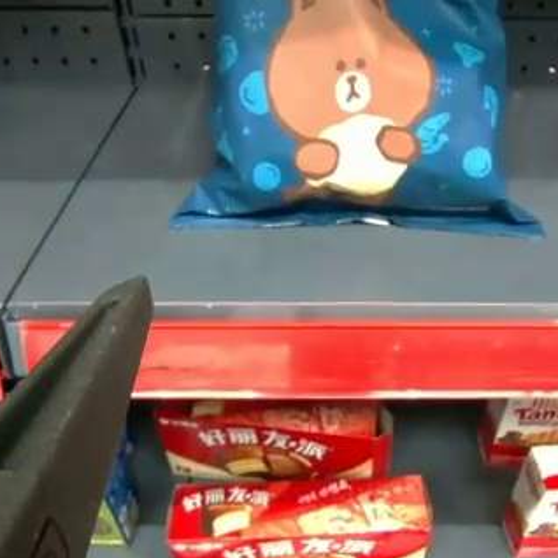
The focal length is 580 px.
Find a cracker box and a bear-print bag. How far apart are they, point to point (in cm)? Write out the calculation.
Cracker box: pixel (292, 534), depth ≈ 50.8 cm
Bear-print bag: pixel (358, 99), depth ≈ 28.7 cm
Difference in the image plane ≈ 30.6 cm
Depth difference = 50.8 - 28.7 = 22.1 cm
Straight-line distance = √(difference in the image plane² + depth difference²) = √(30.6² + 22.1²) = 37.7 cm
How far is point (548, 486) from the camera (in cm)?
52.4
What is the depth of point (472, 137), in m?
0.305
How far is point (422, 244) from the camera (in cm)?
32.4
